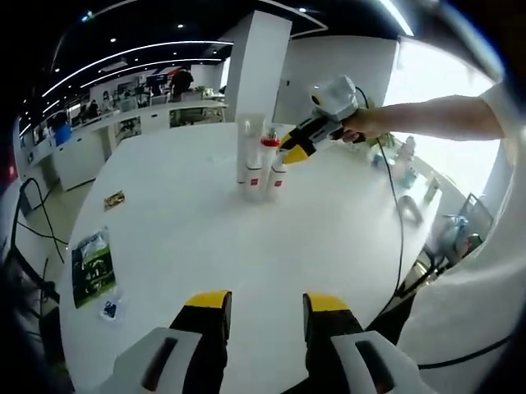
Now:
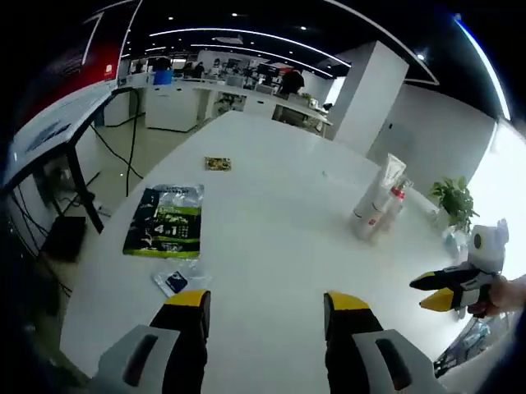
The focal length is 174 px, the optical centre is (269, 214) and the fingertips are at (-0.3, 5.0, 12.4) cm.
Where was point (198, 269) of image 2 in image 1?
[119, 293]
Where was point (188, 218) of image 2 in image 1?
[103, 258]
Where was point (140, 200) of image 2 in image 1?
[71, 262]
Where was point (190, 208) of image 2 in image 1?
[101, 249]
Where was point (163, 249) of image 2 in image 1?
[95, 290]
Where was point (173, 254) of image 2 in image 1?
[101, 290]
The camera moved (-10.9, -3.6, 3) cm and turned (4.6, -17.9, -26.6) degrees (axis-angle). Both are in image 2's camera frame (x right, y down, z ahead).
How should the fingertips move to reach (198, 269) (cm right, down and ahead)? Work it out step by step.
Same point in image 1: (119, 293)
Lens distortion: too large to triangulate
Depth by eye ≈ 20.1 cm
Right of the camera ≈ -9.0 cm
Down from the camera ≈ 7.0 cm
From the fingertips = (right, down, depth) − fingertips = (-9.0, 7.0, 20.1) − (-0.3, 5.0, 12.4) = (-8.7, 2.0, 7.7) cm
Is that point where the fingertips would close? no
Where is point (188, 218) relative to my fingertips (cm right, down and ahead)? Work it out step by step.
Same point in image 1: (103, 258)
Lens distortion: too large to triangulate
Depth by eye ≈ 25.2 cm
Right of the camera ≈ -12.6 cm
Down from the camera ≈ 0.6 cm
From the fingertips = (right, down, depth) − fingertips = (-12.6, 0.6, 25.2) − (-0.3, 5.0, 12.4) = (-12.3, -4.4, 12.8) cm
Is that point where the fingertips would close? no
